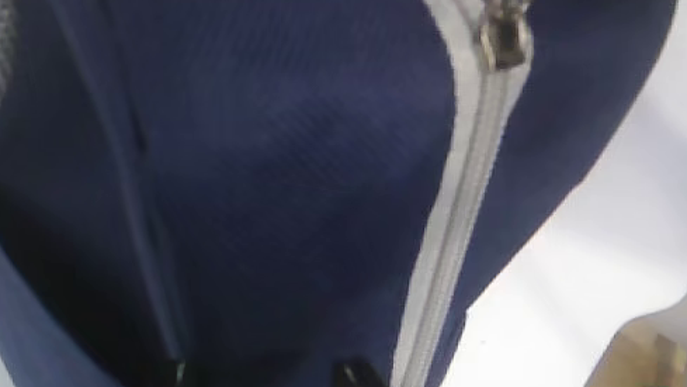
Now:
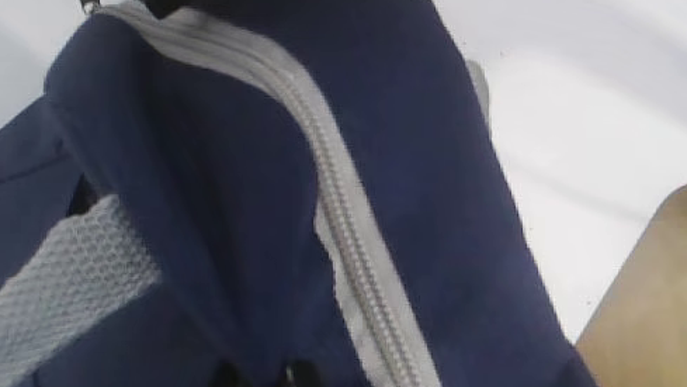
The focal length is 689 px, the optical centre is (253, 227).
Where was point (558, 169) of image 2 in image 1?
[517, 273]
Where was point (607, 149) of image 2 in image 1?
[566, 260]
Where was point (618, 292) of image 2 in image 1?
out of view
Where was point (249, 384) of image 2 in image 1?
on the gripper
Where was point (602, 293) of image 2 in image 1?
out of view
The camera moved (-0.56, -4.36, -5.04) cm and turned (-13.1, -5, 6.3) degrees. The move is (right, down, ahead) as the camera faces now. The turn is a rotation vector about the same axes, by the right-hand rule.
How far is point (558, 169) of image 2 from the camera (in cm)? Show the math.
In image 1: (517, 273)
Lens distortion: small
Without the rotation = (517, 273) rotated by (13.1, 5, -6.3) degrees = (588, 79)
Parallax in y = 79 − 169 = -90 px
Pixels from centre = 79 − 227 = -148 px
Depth = (focal length × move down − pixels from centre × move ahead) ÷ parallax = (689 × (-4.36) − (-148) × (-5.04)) ÷ (-90) = (-3004.04 − 745.92) ÷ (-90) = -3749.96 ÷ (-90) = 41.7 cm
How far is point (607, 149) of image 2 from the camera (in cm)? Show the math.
In image 1: (566, 260)
Lens distortion: small
Without the rotation = (566, 260) rotated by (13.1, 5, -6.3) degrees = (643, 58)
Parallax in y = 58 − 149 = -91 px
Pixels from centre = 58 − 227 = -169 px
Depth = (focal length × move down − pixels from centre × move ahead) ÷ parallax = (689 × (-4.36) − (-169) × (-5.04)) ÷ (-91) = (-3004.04 − 851.76) ÷ (-91) = -3855.8 ÷ (-91) = 42.4 cm
